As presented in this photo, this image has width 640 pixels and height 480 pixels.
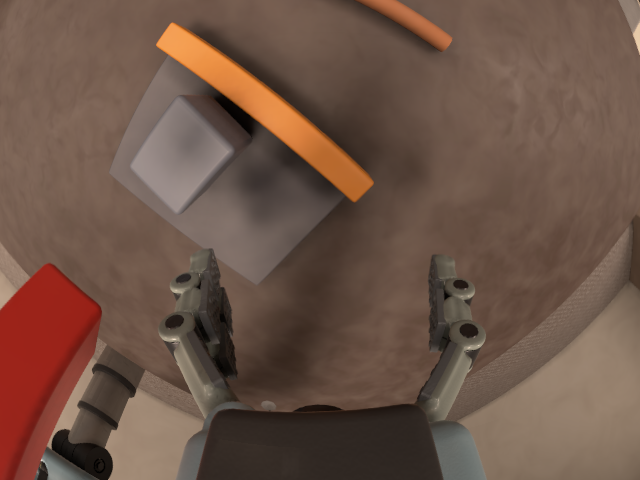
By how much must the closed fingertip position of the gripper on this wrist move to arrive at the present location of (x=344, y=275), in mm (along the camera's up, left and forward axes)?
(-14, -20, 106)

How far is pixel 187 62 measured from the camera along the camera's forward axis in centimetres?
12.7

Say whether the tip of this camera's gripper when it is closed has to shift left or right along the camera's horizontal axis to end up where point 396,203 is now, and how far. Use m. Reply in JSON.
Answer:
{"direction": "right", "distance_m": 0.061}

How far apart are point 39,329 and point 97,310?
1.9 cm

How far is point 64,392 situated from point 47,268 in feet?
0.114

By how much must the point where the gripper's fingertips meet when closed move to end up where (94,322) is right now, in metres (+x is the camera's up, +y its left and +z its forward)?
(-0.002, 0.063, -0.094)

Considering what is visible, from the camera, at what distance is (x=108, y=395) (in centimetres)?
42.6

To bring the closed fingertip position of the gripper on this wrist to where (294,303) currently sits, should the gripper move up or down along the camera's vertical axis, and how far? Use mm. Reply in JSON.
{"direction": "down", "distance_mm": 45}

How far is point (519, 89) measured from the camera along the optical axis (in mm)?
161

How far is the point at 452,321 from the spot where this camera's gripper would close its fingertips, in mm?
73

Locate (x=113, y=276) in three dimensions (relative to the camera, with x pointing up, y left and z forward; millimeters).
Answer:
(-44, 250, 251)

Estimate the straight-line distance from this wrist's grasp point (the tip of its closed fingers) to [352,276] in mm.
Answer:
112

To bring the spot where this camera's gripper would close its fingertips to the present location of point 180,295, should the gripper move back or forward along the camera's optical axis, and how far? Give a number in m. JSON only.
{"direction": "back", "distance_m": 0.041}

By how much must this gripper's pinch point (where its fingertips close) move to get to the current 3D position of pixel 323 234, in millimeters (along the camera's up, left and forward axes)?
(25, 0, 84)

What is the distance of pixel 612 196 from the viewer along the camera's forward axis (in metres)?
0.205

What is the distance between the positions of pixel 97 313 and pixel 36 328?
19 mm

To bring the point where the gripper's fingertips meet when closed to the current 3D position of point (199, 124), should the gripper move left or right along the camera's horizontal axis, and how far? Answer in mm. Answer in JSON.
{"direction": "left", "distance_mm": 68}

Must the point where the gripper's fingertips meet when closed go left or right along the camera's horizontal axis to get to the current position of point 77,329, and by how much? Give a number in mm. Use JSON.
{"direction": "left", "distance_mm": 64}

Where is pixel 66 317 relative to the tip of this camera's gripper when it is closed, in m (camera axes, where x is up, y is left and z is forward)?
(0.001, 0.067, -0.102)

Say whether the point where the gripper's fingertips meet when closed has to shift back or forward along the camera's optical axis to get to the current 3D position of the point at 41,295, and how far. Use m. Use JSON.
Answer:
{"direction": "back", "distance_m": 0.105}
